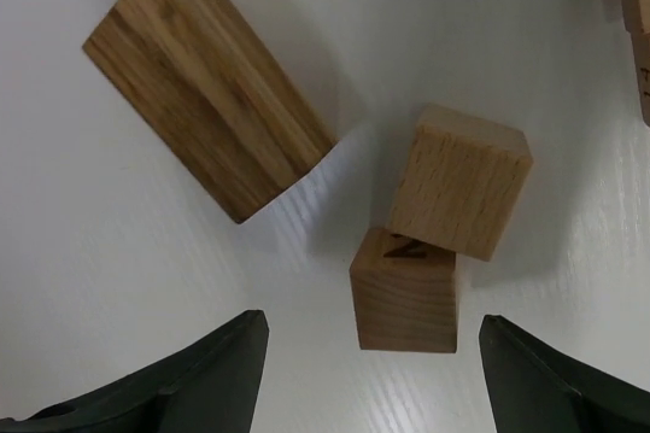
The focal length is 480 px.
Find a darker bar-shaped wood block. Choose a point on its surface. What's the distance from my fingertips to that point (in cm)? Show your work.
Where the fingertips would meet: pixel (368, 328), depth ≈ 14.9 cm
Darker bar-shaped wood block: pixel (206, 91), depth ≈ 11.7 cm
Forward = object depth - fingertip depth = 11.7 - 14.9 = -3.2 cm
Right of the fingertips ≈ -4.0 cm
Down from the fingertips ≈ -6.3 cm
Straight-line distance = √(forward² + right² + down²) = √((-3.2)² + (-4.0)² + (-6.3)²) = 8.1 cm
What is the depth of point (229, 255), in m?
0.173
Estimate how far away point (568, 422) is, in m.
0.083
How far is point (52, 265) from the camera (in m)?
0.190
